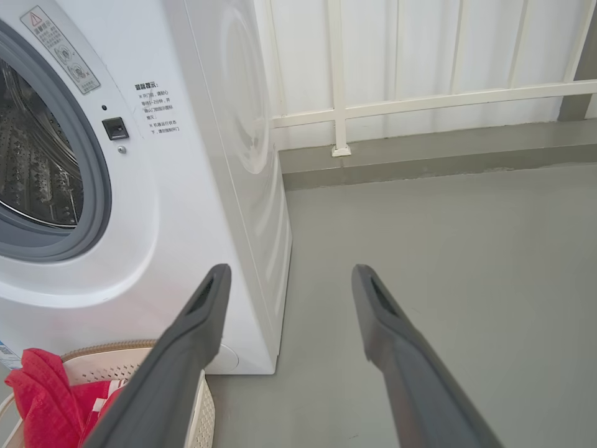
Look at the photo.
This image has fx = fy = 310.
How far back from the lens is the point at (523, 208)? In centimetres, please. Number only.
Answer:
91.8
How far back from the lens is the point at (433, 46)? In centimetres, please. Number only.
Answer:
110.6
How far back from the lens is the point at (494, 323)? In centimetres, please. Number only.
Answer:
60.1
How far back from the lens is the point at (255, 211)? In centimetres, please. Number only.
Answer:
48.6
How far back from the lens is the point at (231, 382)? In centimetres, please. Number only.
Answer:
55.3
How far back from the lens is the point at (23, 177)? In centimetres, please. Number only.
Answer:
63.6
